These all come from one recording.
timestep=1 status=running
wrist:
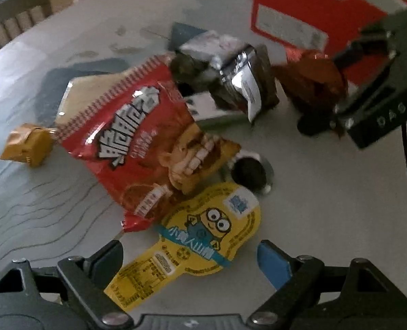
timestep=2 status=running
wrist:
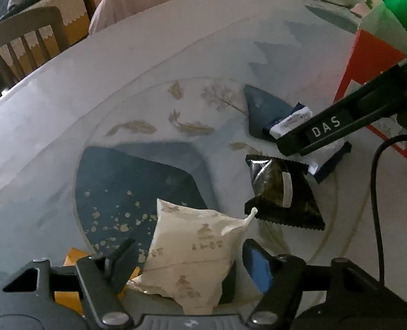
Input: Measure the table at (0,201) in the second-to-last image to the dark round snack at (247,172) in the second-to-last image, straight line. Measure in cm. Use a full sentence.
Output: The segment joining the table at (0,201) in the second-to-last image and the dark round snack at (247,172) in the second-to-last image has a length of 22.3 centimetres.
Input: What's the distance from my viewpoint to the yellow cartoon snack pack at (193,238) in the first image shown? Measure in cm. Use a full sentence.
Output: The distance between the lens and the yellow cartoon snack pack at (193,238) in the first image shown is 15.9 centimetres.
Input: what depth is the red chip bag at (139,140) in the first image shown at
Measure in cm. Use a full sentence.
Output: The red chip bag at (139,140) in the first image shown lies at roughly 16.6 centimetres from the camera.
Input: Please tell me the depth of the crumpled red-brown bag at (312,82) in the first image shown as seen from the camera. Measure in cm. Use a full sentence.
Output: The crumpled red-brown bag at (312,82) in the first image shown lies at roughly 18.7 centimetres from the camera.
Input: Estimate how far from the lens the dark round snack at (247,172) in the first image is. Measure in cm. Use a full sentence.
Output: The dark round snack at (247,172) in the first image is at a depth of 18.6 centimetres.
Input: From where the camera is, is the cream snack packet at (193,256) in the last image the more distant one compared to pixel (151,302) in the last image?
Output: No
